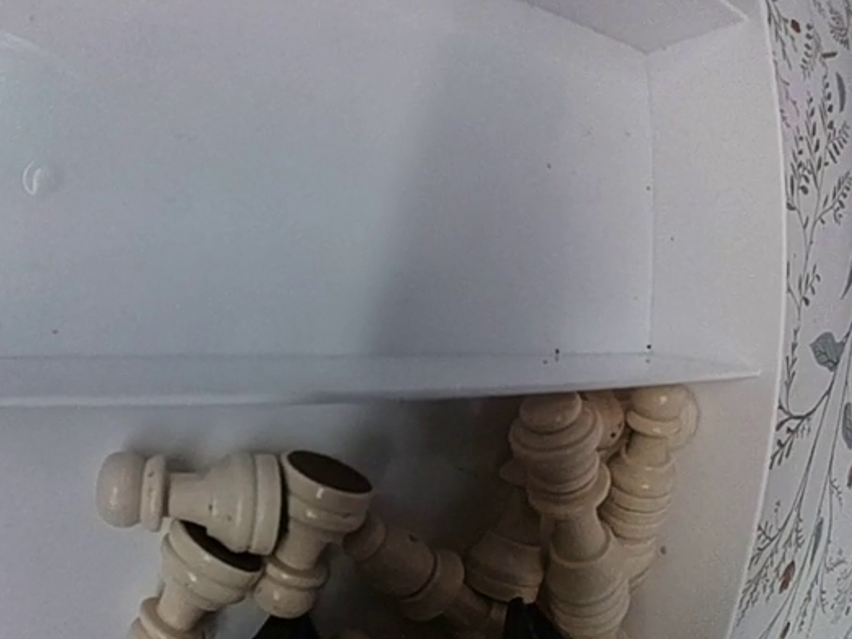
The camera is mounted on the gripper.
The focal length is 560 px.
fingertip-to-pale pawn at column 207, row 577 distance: 4 centimeters
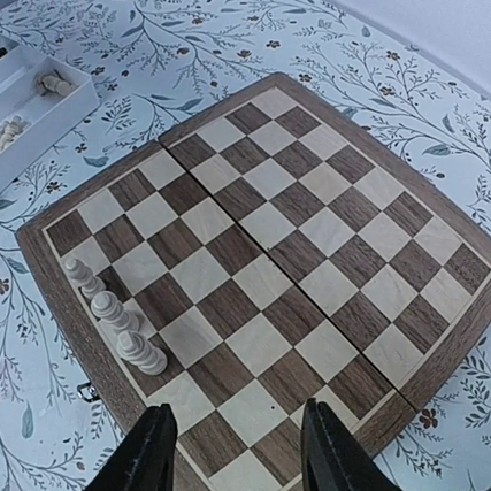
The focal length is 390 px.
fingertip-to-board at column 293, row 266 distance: 17 centimeters
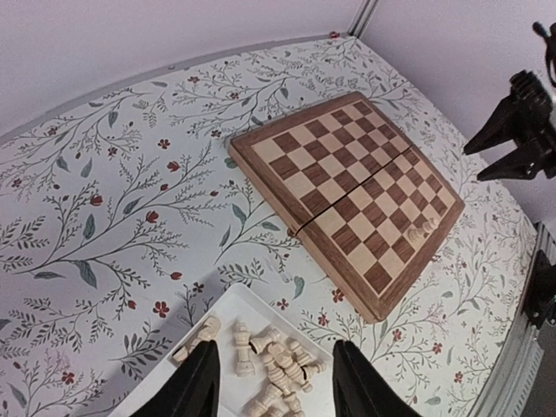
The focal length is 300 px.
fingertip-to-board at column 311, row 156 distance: 32 centimeters
